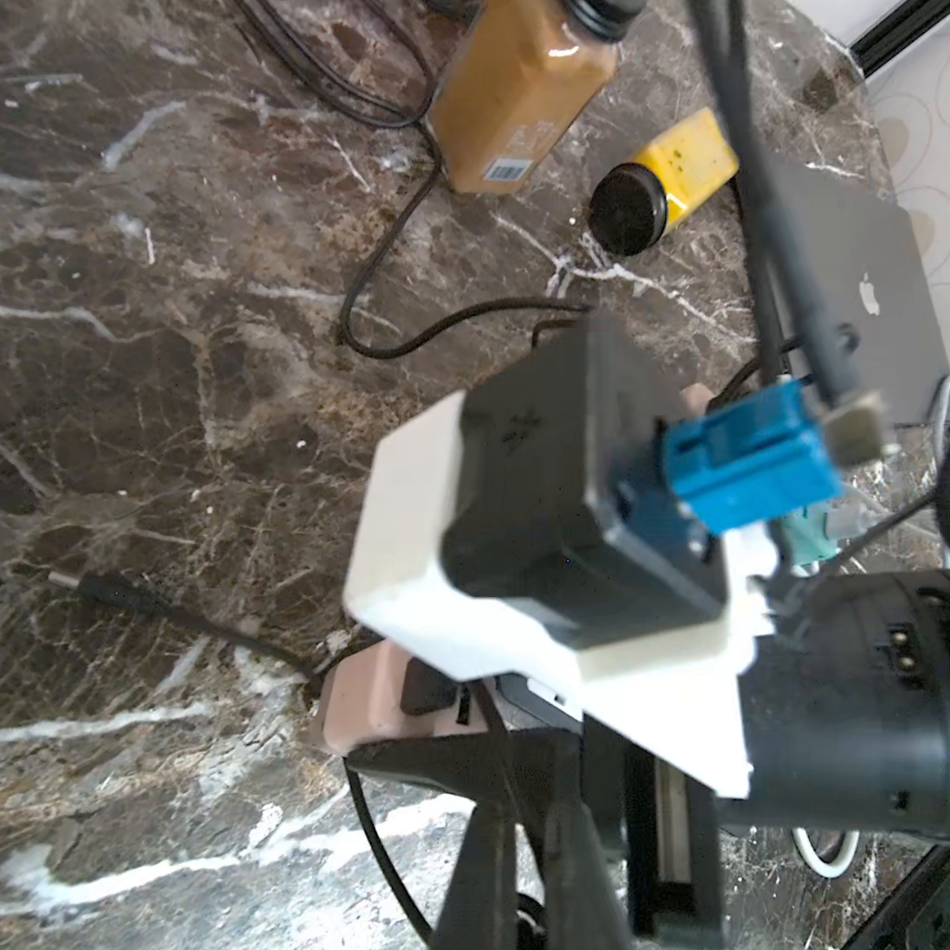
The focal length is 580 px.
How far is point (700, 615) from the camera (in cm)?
8.0
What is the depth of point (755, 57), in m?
0.51
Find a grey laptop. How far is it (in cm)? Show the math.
Pixel: (859, 233)
Opposite edges: (830, 172), (930, 408)
Size in the image = √((930 - 830)² + (408 - 172)²) = 256 px
True size ≈ 22.2 cm
Distance from the camera = focal length · true size / size in the image = 580 · 22.2 / 256 = 50.3 cm
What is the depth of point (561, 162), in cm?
33.5
